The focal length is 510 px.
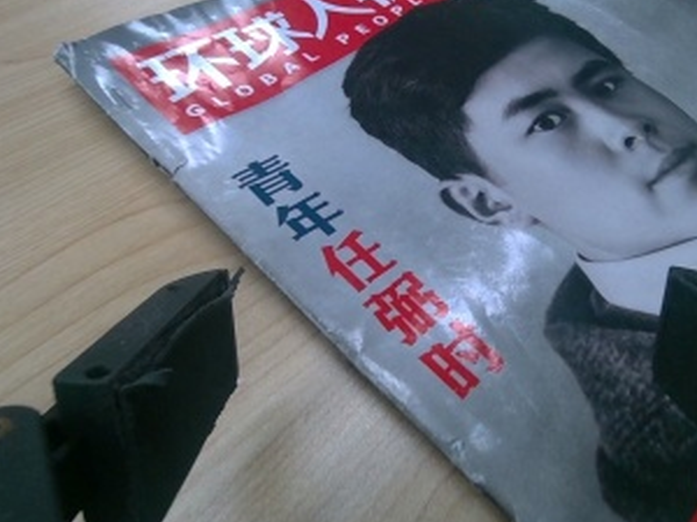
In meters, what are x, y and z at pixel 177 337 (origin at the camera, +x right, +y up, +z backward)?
(-0.025, -0.011, -0.076)

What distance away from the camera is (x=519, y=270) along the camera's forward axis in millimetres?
140

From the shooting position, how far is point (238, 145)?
16.8 cm

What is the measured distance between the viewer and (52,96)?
7.53 inches

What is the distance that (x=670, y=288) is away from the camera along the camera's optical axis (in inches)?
3.23

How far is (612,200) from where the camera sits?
0.152m

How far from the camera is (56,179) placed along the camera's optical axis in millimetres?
168

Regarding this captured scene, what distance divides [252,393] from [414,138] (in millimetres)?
97

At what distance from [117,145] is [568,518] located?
0.173 metres

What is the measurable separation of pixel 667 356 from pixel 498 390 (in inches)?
1.80

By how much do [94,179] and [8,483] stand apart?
13.4cm

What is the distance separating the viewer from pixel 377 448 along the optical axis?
0.119m

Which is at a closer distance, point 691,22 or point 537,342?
point 537,342

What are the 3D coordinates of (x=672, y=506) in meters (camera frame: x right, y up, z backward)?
(0.072, -0.055, -0.105)

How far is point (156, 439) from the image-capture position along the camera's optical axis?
7.0 centimetres

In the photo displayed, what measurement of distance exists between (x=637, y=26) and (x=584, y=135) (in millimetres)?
79

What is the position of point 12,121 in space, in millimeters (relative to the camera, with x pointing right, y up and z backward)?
(-115, 48, -184)

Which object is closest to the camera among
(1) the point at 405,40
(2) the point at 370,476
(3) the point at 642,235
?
(2) the point at 370,476

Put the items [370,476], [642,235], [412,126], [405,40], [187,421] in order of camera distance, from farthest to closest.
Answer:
[405,40], [412,126], [642,235], [370,476], [187,421]

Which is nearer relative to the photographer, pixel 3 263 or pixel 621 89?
pixel 3 263

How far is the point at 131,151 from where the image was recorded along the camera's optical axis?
0.175 meters

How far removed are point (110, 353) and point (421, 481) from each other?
0.077 meters

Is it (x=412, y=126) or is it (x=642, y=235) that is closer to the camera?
(x=642, y=235)
